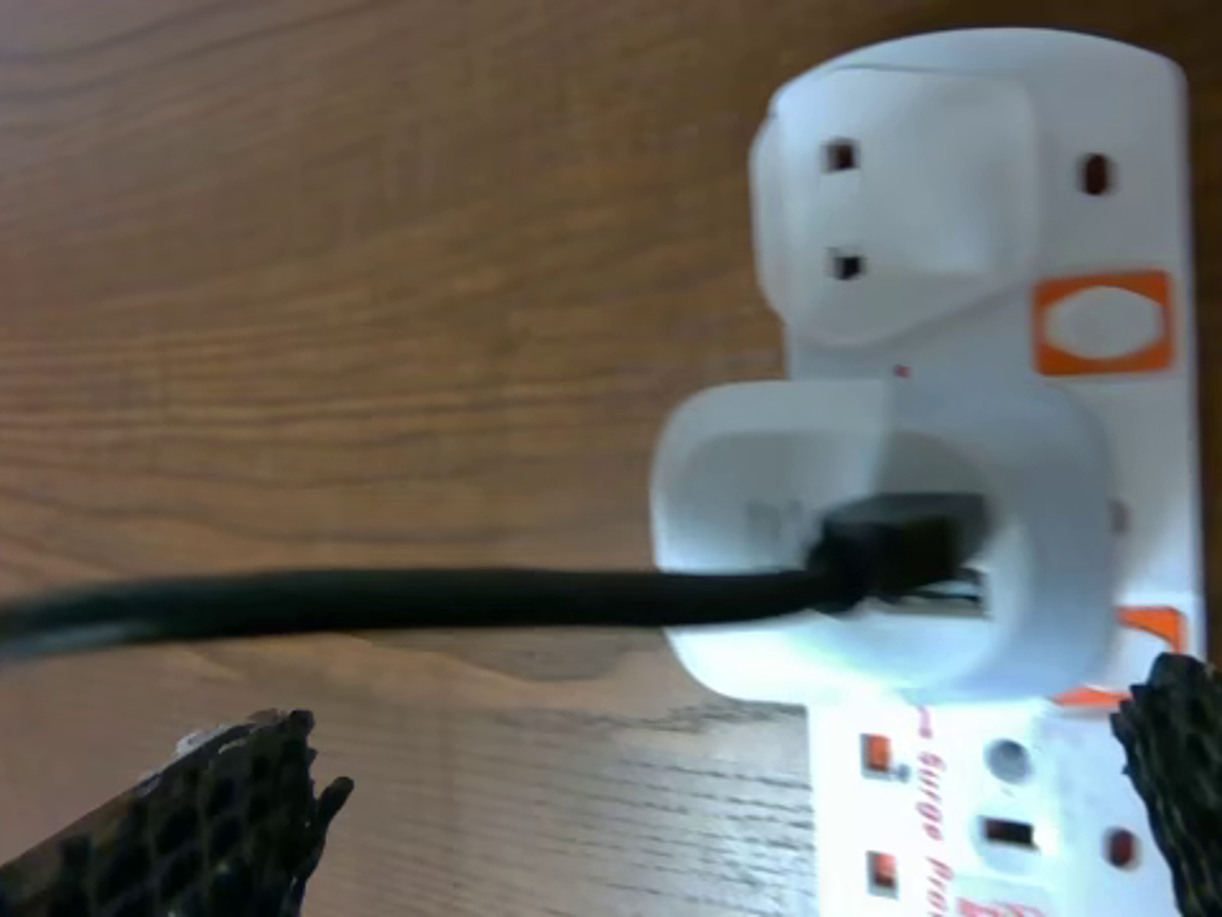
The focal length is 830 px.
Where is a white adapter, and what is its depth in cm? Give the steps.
Pixel: (971, 169)
Endpoints: (652, 486), (1194, 469)
Size in the image = √((1194 - 652)² + (486 - 469)²) = 542 px
True size ≈ 8.7 cm
Distance from the camera = focal length · true size / size in the image = 830 · 8.7 / 542 = 13.3 cm
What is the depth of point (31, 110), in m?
0.296
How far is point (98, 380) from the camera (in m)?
0.290
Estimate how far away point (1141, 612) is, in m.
0.134
